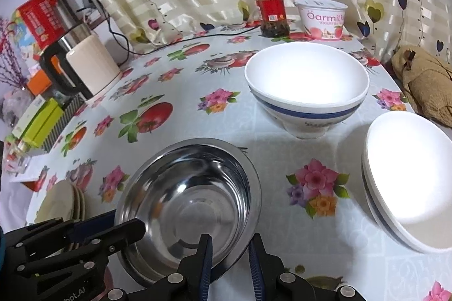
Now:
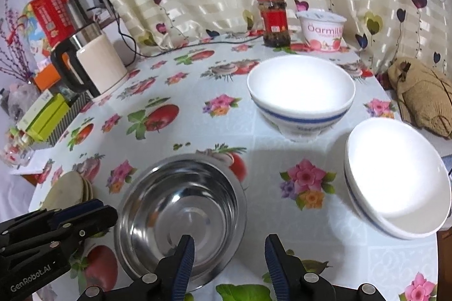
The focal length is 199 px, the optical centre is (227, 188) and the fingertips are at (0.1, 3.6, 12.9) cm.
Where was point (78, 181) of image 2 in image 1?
[70, 190]
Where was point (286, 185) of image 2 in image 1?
[294, 190]
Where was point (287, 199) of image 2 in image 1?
[296, 206]
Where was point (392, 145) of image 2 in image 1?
[411, 142]
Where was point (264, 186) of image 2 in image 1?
[269, 193]
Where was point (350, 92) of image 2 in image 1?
[364, 82]
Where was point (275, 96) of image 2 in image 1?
[278, 88]
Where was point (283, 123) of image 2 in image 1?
[289, 118]
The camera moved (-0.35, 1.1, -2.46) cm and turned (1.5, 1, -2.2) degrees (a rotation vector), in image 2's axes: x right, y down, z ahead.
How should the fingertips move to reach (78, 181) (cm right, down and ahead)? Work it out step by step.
Match in image 1: (70, 190)
Lens distortion: too large to triangulate
Depth ≈ 23.3 cm
Right of the camera ≈ -22.0 cm
Down from the camera ≈ -1.1 cm
From the fingertips = (right, down, depth) − fingertips = (-22.0, -1.1, 23.3) − (0.1, 3.6, 12.9) = (-22.1, -4.7, 10.4) cm
Between the fingers? no
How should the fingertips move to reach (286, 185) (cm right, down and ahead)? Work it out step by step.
Match in image 1: (294, 190)
Lens distortion: small
Corrected for the turn = (294, 190) rotated by (-1.5, -1, 2.2) degrees = (290, 198)
Disparity in y = 198 − 185 = 13 px
Pixels from centre = 198 − 188 = 10 px
Depth = (focal length × move down − pixels from centre × move ahead) / disparity = (199 × 1.1 − 10 × (-2.46)) / 13 = (218.9 − (-24.6)) / 13 = 243.5 / 13 = 18.7 cm
Right of the camera = (x − centre x) × depth / focal length = (286 − 227) × 18.7 / 199 = 5.5 cm
Down from the camera = (y − centre y) × depth / focal length = (185 − 188) × 18.7 / 199 = -0.3 cm
From the fingertips = (right, down, depth) − fingertips = (5.5, -0.3, 18.7) − (0.1, 3.6, 12.9) = (5.4, -3.9, 5.8) cm
Between the fingers? no
